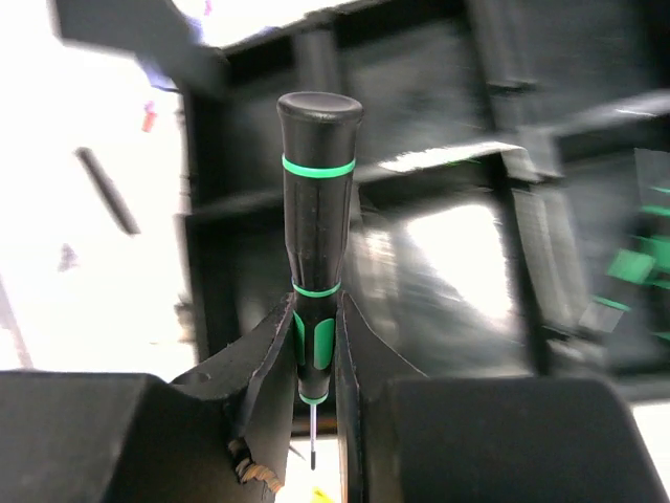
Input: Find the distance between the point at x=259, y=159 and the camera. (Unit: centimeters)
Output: 37.3 cm
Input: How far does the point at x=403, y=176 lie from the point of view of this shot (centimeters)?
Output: 27.5 cm
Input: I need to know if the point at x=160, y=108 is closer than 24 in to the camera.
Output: yep
